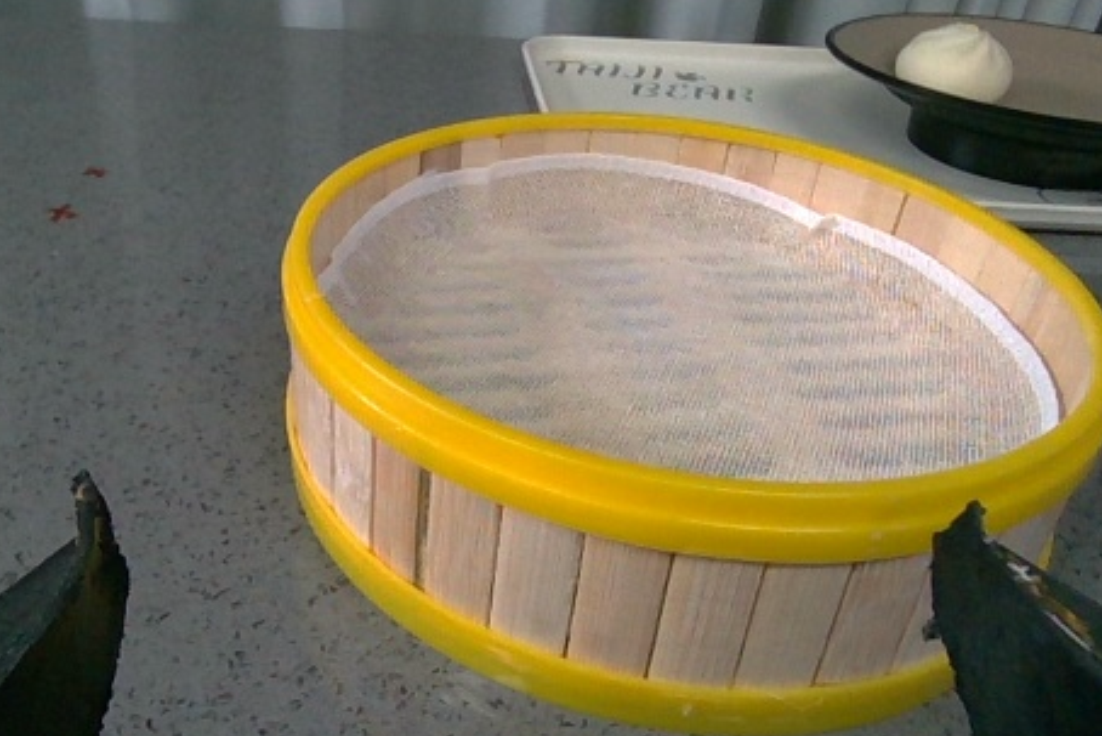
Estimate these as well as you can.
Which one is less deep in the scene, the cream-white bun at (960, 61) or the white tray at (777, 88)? The cream-white bun
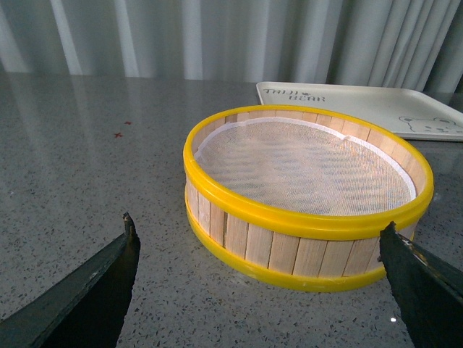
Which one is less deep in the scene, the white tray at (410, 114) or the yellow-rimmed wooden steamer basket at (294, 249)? The yellow-rimmed wooden steamer basket
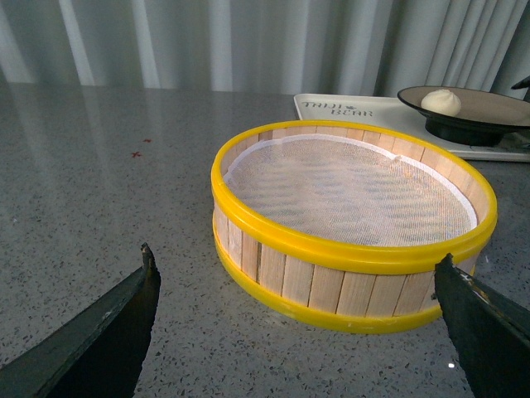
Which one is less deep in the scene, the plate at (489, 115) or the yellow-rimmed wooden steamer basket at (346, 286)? The yellow-rimmed wooden steamer basket
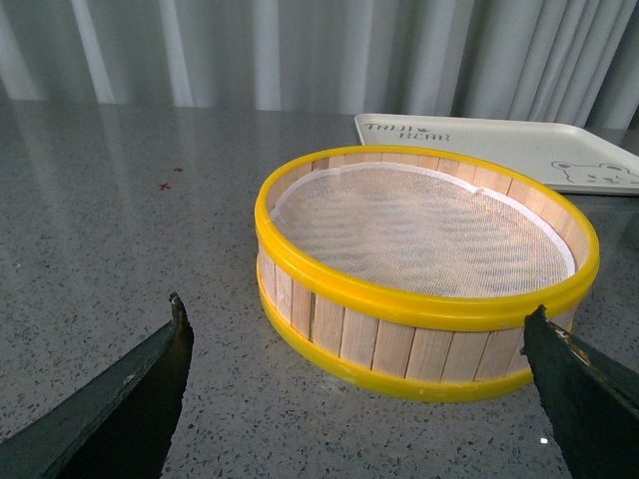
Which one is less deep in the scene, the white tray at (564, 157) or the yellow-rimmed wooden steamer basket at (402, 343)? The yellow-rimmed wooden steamer basket
